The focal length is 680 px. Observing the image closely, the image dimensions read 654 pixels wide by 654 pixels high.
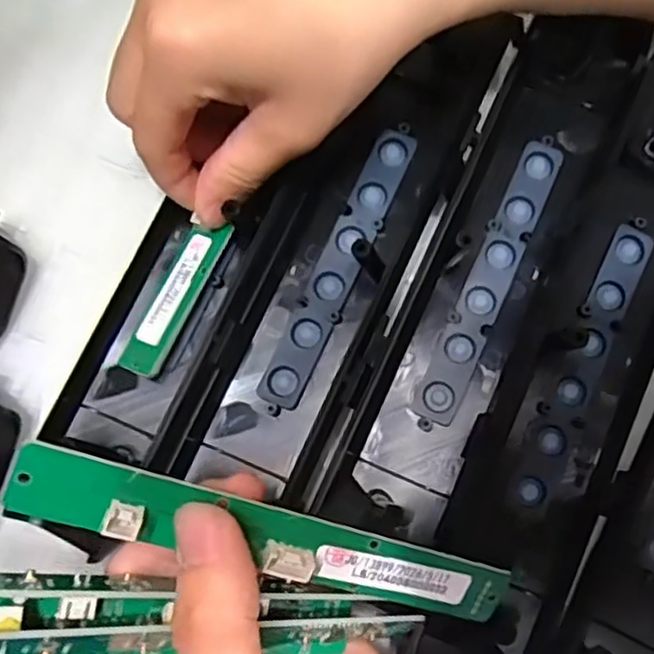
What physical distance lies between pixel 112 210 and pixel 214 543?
190 mm

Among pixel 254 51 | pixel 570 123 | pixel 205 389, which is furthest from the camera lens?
pixel 570 123

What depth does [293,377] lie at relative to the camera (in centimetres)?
28.0

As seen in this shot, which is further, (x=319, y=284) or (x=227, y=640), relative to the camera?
(x=319, y=284)

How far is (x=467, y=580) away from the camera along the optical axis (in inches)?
7.69

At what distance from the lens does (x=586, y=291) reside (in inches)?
10.73

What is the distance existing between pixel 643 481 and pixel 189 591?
17.9 centimetres

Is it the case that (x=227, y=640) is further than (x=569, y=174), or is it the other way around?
(x=569, y=174)

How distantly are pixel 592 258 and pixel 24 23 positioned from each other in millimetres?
282

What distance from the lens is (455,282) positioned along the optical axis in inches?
11.07

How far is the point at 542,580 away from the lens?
244 mm

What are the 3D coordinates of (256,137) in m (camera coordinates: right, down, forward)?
(-0.024, -0.067, 0.256)

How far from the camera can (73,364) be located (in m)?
0.297

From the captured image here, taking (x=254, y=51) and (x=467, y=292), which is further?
(x=467, y=292)

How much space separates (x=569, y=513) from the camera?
0.820ft

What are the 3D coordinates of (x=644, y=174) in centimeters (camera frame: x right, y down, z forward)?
(13.8, -6.6, 28.5)

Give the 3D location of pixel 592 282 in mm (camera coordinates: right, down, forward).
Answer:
(111, -18, 273)

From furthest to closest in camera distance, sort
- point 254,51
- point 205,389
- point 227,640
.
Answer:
1. point 205,389
2. point 254,51
3. point 227,640

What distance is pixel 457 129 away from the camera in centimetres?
30.1

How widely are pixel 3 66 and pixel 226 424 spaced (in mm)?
200

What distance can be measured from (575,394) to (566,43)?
155mm

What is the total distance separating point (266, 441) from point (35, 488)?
119mm

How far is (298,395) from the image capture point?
0.920ft
